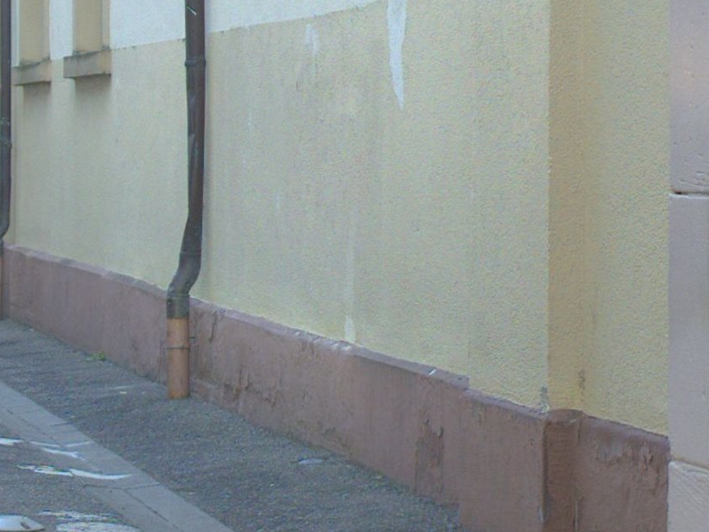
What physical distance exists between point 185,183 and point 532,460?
7.04m

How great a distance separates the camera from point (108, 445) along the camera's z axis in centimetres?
1283

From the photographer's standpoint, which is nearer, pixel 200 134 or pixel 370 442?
pixel 370 442

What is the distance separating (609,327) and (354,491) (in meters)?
2.35

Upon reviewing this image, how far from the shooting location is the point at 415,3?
10653 mm

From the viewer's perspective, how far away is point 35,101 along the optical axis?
21.8 metres

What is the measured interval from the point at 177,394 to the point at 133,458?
2.65 meters

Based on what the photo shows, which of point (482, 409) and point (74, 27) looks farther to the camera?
point (74, 27)

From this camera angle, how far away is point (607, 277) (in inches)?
332

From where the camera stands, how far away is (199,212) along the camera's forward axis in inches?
595

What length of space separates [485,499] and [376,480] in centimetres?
166

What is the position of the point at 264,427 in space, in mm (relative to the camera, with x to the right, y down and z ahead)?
(-402, 710, 13084)

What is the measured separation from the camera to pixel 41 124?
857 inches

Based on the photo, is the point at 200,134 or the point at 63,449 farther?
the point at 200,134

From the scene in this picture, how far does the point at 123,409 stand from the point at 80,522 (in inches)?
173

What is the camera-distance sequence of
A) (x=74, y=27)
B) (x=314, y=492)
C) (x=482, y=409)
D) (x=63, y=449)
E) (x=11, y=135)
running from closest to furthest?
(x=482, y=409) → (x=314, y=492) → (x=63, y=449) → (x=74, y=27) → (x=11, y=135)

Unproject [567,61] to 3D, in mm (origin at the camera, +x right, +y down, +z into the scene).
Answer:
(615, -586, 8475)

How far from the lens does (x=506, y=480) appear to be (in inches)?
356

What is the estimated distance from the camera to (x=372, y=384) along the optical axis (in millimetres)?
11230

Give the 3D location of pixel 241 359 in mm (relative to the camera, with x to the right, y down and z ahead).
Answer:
(-530, 435, 13829)

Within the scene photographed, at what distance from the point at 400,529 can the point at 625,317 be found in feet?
5.32

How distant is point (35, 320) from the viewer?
21735 millimetres

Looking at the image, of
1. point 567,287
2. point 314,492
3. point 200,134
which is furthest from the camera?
point 200,134
